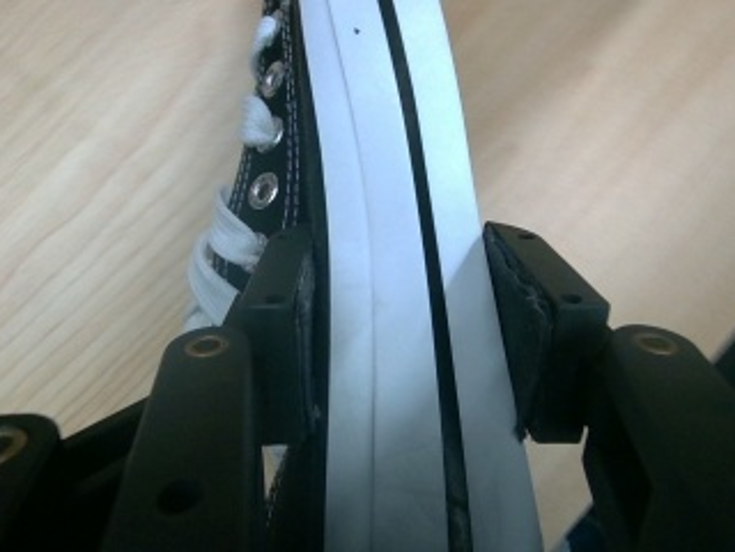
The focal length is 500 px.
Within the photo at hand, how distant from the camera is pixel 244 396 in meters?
0.066

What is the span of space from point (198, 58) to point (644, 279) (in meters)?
0.209

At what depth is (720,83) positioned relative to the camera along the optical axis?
217mm

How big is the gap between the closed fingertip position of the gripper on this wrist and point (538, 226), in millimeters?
125

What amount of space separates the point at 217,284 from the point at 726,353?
214 millimetres

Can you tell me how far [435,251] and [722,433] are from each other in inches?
2.14

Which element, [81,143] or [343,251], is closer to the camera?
[343,251]

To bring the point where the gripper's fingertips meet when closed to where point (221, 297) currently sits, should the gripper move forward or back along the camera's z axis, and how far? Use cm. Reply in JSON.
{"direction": "forward", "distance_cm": 5.5}

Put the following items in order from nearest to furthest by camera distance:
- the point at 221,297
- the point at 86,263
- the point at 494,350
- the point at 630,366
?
1. the point at 630,366
2. the point at 494,350
3. the point at 221,297
4. the point at 86,263

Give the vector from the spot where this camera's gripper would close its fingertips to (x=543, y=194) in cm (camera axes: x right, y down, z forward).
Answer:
(7.0, -3.0, 10.4)

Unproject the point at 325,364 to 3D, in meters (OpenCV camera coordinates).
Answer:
(-0.008, 0.016, 0.090)

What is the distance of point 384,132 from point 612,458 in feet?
0.232

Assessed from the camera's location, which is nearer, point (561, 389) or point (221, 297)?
point (561, 389)

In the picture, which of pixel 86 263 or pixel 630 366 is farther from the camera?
pixel 86 263

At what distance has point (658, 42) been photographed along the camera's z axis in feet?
0.708

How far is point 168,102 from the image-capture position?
20.3 centimetres

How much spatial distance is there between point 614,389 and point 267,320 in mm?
52

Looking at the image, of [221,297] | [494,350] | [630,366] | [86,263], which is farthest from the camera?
[86,263]

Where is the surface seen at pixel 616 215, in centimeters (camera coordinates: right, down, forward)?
(10.7, -2.6, 21.3)

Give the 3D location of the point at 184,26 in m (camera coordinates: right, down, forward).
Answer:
(-0.075, -0.103, 0.204)

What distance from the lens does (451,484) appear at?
86 mm

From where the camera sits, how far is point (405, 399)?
0.291ft

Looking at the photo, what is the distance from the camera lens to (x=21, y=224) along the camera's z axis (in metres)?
0.199

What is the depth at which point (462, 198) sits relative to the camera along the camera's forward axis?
0.334ft

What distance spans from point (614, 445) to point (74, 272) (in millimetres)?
203

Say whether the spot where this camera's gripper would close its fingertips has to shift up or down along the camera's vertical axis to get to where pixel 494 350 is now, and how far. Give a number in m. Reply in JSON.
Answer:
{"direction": "down", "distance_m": 0.018}

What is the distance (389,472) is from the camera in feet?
0.282
